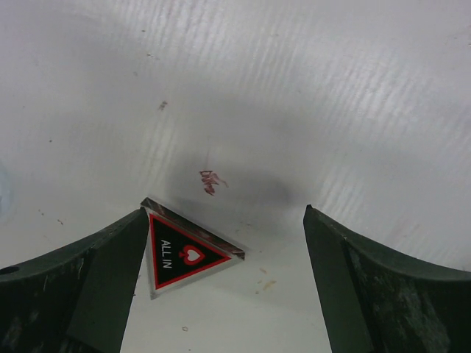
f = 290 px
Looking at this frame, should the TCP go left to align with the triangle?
yes
